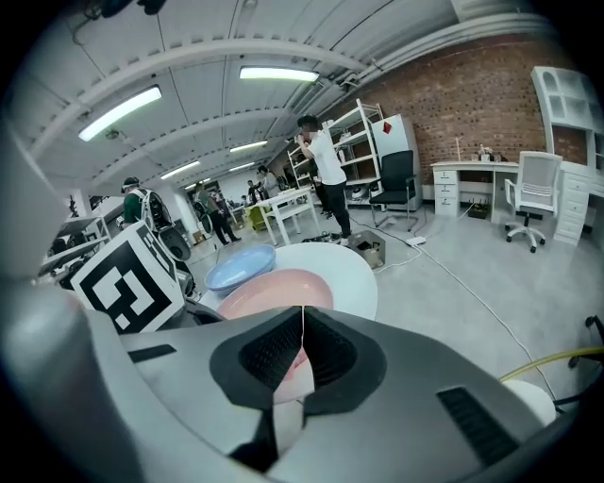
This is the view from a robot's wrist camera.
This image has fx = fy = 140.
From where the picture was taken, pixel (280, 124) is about 365.4cm away.
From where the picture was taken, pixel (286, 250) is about 52.1cm away.
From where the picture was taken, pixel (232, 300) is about 30.3cm away.
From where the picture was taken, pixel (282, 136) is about 461.9cm away.
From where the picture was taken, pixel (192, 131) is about 211.1cm away.
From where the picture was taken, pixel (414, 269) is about 102.0cm away.
